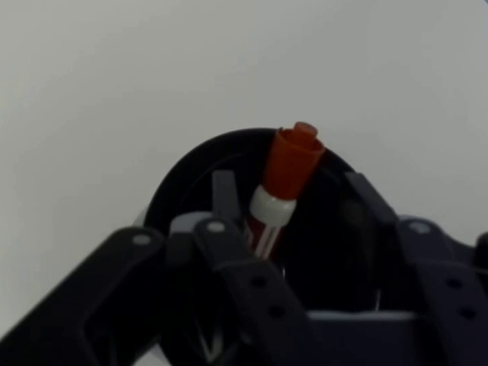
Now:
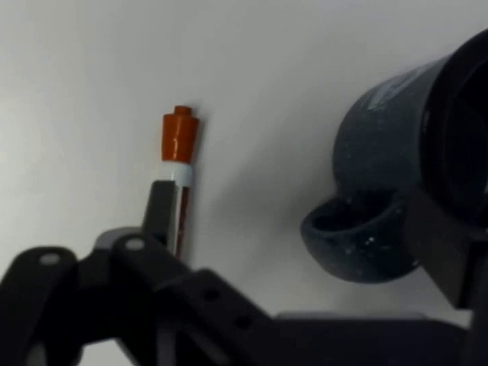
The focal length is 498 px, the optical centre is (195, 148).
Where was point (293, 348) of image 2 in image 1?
on the gripper
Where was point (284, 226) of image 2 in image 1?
hidden
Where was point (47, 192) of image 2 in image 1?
out of view
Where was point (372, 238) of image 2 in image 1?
moved
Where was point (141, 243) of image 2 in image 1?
on the gripper
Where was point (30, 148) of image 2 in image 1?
out of view
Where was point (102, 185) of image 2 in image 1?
out of view
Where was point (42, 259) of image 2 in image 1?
on the gripper
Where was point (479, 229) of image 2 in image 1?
on the gripper
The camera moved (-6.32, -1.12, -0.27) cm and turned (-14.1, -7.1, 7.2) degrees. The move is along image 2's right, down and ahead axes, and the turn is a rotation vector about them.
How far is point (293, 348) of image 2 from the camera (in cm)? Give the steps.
Same point in image 1: it moves with the camera, so can't triangulate
Depth ≈ 7.7 cm
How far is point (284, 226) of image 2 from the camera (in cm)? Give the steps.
Same point in image 1: hidden, so can't triangulate
Depth ≈ 26.4 cm
